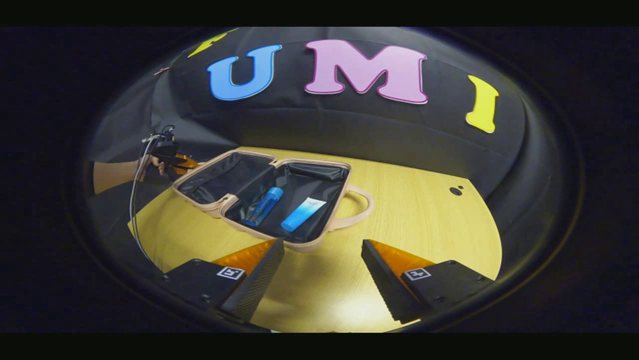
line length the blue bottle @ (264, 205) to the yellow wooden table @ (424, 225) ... 16.5 in.
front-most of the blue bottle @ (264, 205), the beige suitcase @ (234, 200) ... The beige suitcase.
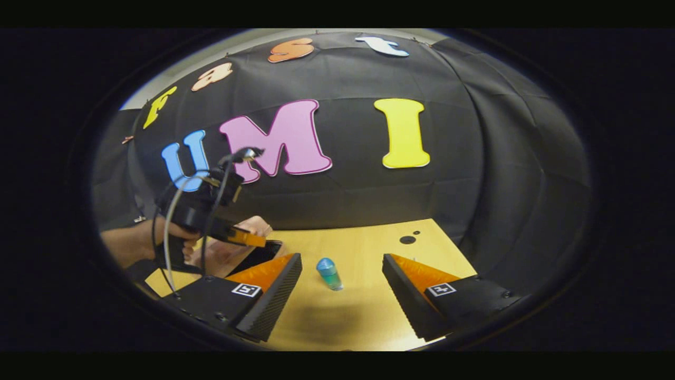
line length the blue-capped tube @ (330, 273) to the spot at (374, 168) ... 14.5 in.
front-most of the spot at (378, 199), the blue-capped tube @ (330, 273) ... The blue-capped tube @ (330, 273).
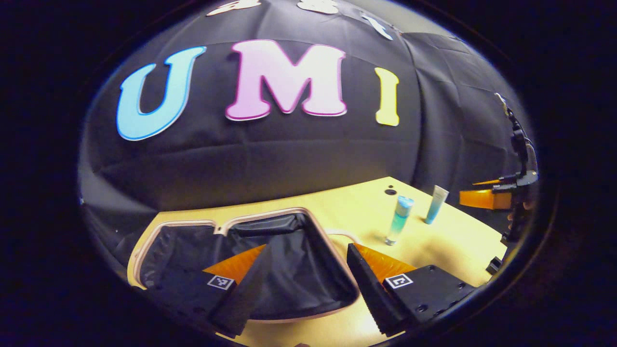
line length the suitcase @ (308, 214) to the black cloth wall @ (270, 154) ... 8.9 in.
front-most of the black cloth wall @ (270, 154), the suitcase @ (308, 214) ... The suitcase.
